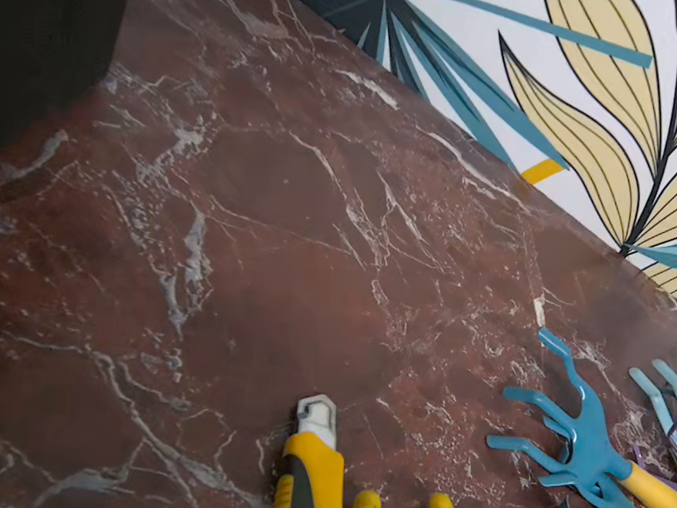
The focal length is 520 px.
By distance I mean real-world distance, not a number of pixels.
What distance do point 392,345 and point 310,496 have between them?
4.40 inches

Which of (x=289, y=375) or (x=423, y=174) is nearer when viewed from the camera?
(x=289, y=375)

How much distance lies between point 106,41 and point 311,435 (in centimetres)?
19.4

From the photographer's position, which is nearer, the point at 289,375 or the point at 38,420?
the point at 38,420

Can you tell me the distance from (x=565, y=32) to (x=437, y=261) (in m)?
0.216

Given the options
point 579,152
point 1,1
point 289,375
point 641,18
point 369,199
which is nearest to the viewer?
point 1,1

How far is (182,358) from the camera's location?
0.795 ft

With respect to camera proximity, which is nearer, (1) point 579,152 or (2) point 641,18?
(2) point 641,18

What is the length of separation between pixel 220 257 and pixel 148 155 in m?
0.061

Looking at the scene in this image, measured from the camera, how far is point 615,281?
498mm

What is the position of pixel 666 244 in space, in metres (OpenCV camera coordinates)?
(0.362, -0.012, 0.522)

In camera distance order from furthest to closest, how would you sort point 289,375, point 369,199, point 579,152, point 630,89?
point 579,152, point 630,89, point 369,199, point 289,375

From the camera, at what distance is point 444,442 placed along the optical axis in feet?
0.928

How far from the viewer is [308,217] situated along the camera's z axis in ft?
1.082

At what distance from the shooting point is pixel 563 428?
0.313 metres

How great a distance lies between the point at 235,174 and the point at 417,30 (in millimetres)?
222

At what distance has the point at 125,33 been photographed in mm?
340

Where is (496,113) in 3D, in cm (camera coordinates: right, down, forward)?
(14.8, -11.9, 47.7)

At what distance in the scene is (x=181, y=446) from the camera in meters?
0.220

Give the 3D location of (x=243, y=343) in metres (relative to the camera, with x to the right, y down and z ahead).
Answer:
(-0.043, 0.042, 0.260)

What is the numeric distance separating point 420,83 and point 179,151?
246mm

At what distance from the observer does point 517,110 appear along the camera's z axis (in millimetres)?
472

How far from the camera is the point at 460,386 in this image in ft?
1.029
